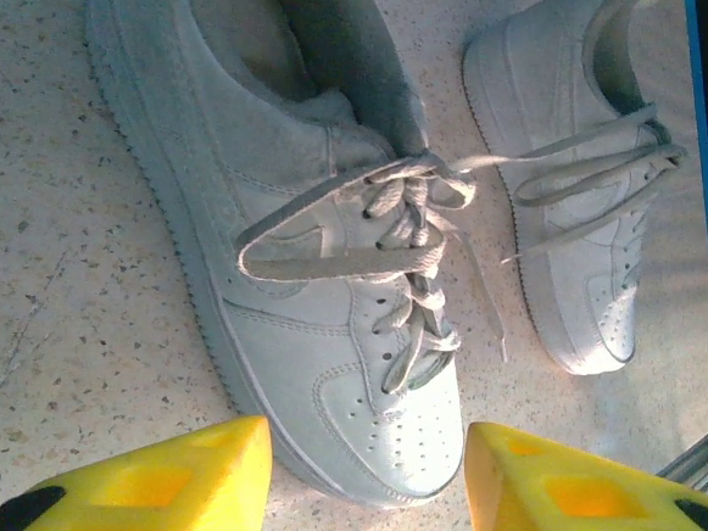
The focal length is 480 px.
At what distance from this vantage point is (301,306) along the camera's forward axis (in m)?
0.180

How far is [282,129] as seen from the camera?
0.464ft

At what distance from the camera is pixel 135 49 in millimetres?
158

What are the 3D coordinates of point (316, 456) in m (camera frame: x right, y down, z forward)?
(-0.017, 0.084, 0.208)

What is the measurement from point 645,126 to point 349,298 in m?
0.237

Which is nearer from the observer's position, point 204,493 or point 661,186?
point 204,493

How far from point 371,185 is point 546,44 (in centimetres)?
21.6

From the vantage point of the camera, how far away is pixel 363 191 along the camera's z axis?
6.02 inches

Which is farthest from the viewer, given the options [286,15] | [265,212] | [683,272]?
[683,272]

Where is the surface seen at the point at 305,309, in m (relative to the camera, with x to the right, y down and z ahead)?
(-0.018, 0.017, 0.180)

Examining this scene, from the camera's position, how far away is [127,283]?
0.197 meters

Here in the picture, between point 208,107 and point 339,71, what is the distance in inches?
2.23

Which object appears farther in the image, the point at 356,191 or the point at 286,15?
the point at 286,15

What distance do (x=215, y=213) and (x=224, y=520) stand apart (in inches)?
4.66

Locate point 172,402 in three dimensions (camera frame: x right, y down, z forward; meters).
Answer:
(-0.078, 0.059, 0.204)

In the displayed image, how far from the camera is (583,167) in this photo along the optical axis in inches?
12.07

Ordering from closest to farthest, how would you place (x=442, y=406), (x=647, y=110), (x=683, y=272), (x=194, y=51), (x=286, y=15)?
(x=194, y=51) → (x=286, y=15) → (x=442, y=406) → (x=647, y=110) → (x=683, y=272)

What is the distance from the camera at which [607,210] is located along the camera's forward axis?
31.1cm

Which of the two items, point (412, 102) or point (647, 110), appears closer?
point (412, 102)

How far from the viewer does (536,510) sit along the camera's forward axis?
60 millimetres

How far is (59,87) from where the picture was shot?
188mm

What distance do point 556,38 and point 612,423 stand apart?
0.350 m

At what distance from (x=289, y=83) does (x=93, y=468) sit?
0.533 feet
